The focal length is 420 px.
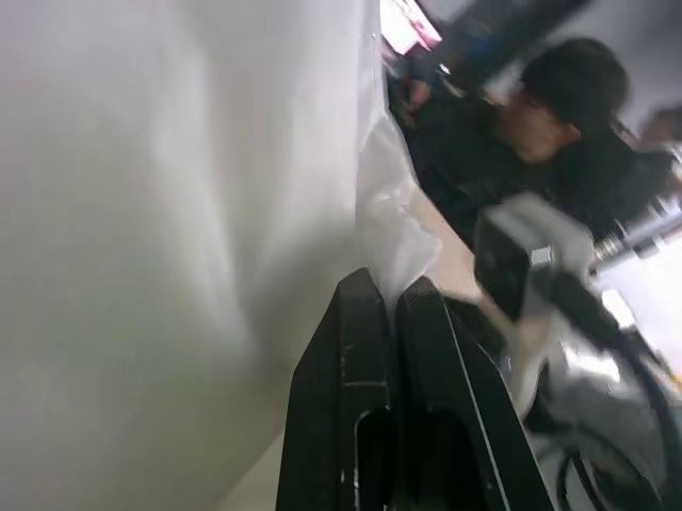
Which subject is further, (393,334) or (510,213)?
(510,213)

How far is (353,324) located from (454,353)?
0.017 m

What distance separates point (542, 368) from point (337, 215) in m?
0.157

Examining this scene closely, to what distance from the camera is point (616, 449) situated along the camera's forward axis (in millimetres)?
231

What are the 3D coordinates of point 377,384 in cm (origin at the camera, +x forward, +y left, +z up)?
(6.0, -0.5, -1.9)

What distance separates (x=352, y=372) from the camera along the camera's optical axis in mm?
62

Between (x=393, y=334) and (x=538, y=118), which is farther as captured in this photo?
(x=538, y=118)

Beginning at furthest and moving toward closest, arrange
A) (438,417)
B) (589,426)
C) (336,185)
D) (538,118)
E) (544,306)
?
(538,118) → (589,426) → (544,306) → (336,185) → (438,417)

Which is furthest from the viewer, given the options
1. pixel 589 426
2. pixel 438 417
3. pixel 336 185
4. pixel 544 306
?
pixel 589 426

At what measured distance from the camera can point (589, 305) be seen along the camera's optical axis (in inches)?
5.97

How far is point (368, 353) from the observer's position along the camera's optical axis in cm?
6.5

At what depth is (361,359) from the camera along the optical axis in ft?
0.210

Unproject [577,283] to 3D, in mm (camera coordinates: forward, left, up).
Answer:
(154, -86, -10)

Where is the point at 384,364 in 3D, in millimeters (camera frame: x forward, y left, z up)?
(64, -6, -16)

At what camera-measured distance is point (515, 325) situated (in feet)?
0.597

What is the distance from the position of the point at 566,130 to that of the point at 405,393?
1029 mm

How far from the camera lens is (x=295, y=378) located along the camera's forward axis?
6.6 cm

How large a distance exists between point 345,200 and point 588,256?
10.6 cm

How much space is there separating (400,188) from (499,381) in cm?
5.4

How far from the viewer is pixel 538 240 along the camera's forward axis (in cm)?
15.9

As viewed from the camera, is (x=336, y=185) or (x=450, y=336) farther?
(x=336, y=185)

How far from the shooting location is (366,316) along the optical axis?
72mm
